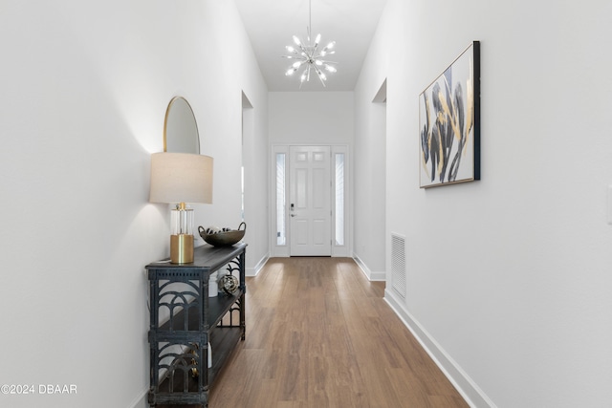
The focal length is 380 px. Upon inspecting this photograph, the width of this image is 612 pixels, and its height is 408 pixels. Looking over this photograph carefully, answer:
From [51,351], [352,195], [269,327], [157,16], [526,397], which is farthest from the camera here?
[352,195]

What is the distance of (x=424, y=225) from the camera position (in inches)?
114

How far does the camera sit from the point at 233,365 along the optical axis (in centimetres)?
251

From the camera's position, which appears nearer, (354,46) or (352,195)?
(354,46)

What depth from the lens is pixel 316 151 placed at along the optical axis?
7289 mm

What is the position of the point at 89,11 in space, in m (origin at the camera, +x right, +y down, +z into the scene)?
(-0.84, -0.74, 1.47)

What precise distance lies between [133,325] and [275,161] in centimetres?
561

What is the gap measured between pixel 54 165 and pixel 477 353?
2.06 meters

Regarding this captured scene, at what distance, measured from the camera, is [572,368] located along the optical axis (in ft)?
4.19

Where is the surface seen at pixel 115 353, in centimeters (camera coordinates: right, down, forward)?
(-83, 65, 166)

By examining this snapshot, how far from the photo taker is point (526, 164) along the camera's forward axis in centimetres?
153

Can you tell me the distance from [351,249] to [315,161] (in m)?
1.85

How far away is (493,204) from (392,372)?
127 cm

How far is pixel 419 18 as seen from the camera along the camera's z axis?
300cm

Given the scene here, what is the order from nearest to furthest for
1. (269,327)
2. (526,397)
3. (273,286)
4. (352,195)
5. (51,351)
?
(51,351) < (526,397) < (269,327) < (273,286) < (352,195)

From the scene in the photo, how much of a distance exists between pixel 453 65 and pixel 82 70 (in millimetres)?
1926

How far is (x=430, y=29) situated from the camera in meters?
2.72

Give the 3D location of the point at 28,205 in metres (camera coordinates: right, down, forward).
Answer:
(-0.85, 0.01, 1.16)

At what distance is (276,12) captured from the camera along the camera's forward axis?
14.3 ft

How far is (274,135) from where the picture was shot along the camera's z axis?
7230mm

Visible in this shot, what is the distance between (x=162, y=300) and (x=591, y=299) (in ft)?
6.80

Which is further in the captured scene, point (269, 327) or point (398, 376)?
point (269, 327)

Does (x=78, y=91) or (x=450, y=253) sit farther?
(x=450, y=253)
